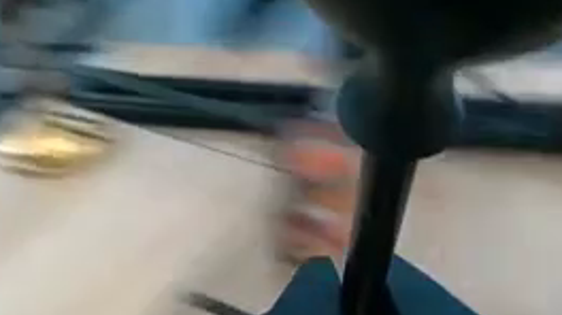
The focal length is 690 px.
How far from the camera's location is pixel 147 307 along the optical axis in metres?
0.307

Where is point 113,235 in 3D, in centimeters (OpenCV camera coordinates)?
(-8.6, 4.0, 35.3)

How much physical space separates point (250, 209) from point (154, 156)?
7.9cm

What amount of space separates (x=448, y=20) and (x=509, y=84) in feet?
2.226

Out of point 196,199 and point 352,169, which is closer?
point 196,199

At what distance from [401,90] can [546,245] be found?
507 mm

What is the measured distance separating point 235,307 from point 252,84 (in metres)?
0.305

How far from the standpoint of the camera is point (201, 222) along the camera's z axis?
0.359 meters

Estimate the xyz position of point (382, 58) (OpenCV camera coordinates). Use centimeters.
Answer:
(1.1, -1.0, 7.3)

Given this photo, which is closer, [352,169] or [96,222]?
[96,222]

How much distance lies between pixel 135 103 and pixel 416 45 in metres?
0.678

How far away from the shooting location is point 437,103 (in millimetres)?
76

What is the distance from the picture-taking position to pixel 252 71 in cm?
78.1

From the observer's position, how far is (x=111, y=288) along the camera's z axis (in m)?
0.318

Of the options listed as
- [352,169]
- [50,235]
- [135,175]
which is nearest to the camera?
[50,235]

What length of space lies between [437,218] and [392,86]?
0.514m

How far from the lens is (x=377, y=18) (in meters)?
0.069

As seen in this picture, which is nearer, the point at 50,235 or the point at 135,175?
the point at 50,235

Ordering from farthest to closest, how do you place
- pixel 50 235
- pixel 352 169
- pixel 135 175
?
1. pixel 352 169
2. pixel 135 175
3. pixel 50 235

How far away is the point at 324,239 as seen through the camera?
50.6 centimetres

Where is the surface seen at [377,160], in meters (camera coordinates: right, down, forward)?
(0.011, 0.000, 0.081)

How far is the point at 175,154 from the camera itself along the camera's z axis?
1.351ft

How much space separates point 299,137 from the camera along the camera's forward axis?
523mm
